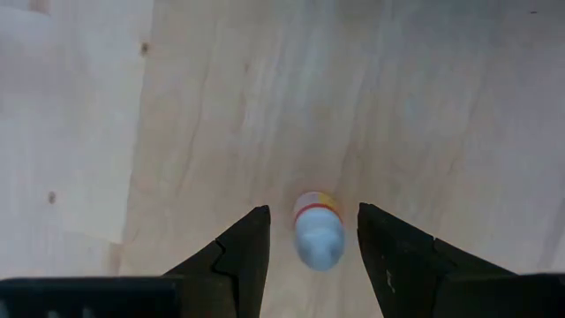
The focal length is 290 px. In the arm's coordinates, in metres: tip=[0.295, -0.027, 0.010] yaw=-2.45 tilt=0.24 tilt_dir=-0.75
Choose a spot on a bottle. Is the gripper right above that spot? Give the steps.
Bottle: pixel (319, 224)
Where the gripper would land: (311, 211)
Error right in the picture ≈ 0.003 m
Error up in the picture ≈ -0.003 m
Picture right, in the arm's axes = (cos(yaw), sin(yaw)) = (cos(-2.45), sin(-2.45)) = (-0.770, -0.638)
Picture up, in the arm's axes = (-sin(yaw), cos(yaw)) = (0.638, -0.770)
Move = error right × picture right + error up × picture up = 0.003 × (-0.770, -0.638) + (-0.003) × (0.638, -0.770) = (-0.004, 0.000) m
Goal = tip + move = (0.295, -0.027) + (-0.004, 0.000) = (0.291, -0.027) m
Distance to move = √((-0.004)² + 0.000²) = 0.004 m
Lined up (within 0.02 m)? 0.004 < 0.02, so yes
